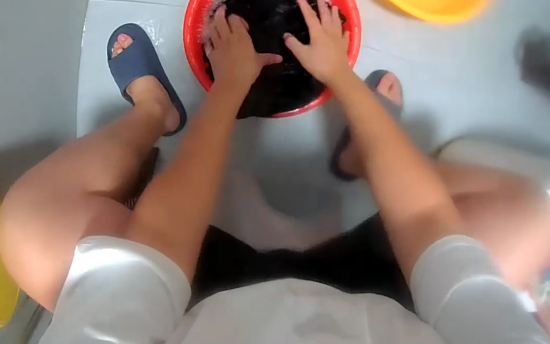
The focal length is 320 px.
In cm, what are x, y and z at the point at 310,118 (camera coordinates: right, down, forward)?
(9.0, -13.3, 79.6)

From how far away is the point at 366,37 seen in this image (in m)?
0.73

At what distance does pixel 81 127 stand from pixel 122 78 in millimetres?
197

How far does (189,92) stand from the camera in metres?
0.79

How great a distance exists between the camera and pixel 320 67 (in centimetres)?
49.6

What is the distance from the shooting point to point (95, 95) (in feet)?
2.23

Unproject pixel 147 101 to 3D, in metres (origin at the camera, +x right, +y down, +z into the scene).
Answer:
(-0.269, -0.147, 0.624)

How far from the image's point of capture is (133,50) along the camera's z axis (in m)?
0.65

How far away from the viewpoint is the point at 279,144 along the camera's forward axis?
77.0 centimetres

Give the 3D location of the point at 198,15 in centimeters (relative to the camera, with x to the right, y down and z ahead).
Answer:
(-16.0, -32.9, 60.1)

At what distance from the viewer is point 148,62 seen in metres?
0.67

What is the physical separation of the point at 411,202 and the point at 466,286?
13.1 centimetres

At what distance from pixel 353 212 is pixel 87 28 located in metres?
0.86

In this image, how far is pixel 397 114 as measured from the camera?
0.74 meters

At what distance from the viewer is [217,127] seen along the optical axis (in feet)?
1.38
